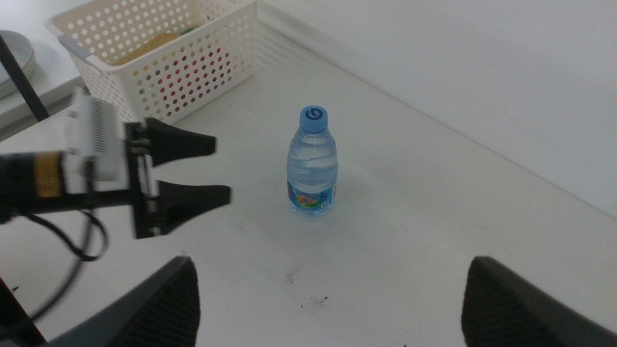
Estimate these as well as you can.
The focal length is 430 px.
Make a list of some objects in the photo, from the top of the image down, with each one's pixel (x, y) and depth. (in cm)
1. white plate: [19, 45]; 77.2 cm
2. white plastic basket: [179, 77]; 63.7 cm
3. clear plastic water bottle: [311, 157]; 49.9 cm

